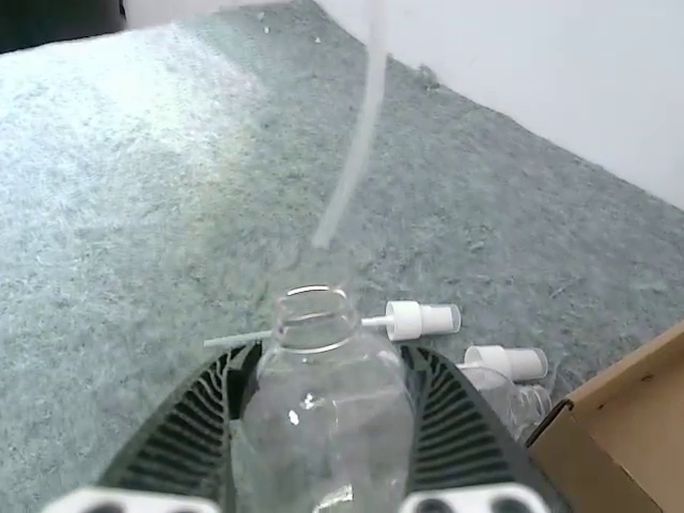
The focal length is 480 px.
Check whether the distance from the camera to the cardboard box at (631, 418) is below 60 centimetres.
yes
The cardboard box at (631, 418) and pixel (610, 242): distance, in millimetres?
157
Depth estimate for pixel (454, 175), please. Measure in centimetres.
42.1
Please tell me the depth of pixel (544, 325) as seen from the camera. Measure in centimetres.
30.9
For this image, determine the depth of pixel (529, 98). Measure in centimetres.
48.3
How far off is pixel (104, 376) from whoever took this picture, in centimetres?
25.8
